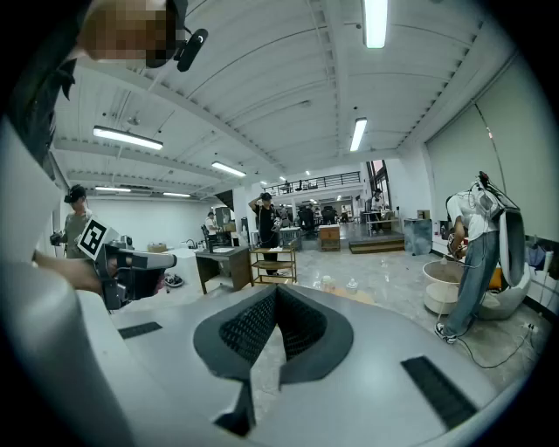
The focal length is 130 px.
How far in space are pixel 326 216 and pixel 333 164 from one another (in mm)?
1830

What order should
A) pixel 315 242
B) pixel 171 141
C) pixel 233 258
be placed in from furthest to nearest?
pixel 315 242 → pixel 171 141 → pixel 233 258

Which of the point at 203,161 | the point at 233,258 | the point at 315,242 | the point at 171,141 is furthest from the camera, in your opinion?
the point at 315,242

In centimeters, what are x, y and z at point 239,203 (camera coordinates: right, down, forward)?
(-160.5, -66.1, 526.3)

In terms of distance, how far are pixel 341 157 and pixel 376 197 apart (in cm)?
168.6

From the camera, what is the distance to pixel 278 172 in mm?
4487

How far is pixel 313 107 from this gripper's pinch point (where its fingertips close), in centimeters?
256.3

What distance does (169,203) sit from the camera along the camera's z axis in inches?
187.33

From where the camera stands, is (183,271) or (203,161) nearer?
(183,271)

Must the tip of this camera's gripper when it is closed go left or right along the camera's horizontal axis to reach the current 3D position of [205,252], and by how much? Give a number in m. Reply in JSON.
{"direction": "left", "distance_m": 1.111}

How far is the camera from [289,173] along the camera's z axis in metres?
4.47

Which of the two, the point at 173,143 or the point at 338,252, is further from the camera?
the point at 338,252

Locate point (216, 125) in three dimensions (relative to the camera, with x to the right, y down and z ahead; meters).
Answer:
(-1.003, -1.519, 1.723)

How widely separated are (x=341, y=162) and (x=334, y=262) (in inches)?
117.81

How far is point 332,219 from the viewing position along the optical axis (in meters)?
4.53

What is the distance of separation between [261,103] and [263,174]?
10.206ft

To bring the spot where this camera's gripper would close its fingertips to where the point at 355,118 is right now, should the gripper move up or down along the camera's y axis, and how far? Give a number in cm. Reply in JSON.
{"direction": "up", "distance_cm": 197.5}

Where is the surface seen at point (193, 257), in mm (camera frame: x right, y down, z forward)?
(-1776, 777, 2407)

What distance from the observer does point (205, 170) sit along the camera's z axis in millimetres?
3653

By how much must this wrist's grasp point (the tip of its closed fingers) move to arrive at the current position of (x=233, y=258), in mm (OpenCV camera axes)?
(-607, 478, 1591)

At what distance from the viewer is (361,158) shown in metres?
3.41

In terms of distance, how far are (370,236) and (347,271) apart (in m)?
2.19

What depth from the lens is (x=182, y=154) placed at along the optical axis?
8.173 ft

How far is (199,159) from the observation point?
9.701ft

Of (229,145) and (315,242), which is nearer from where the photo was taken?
(229,145)

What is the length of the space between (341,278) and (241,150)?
349.7 cm

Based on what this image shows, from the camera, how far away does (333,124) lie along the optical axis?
2174mm
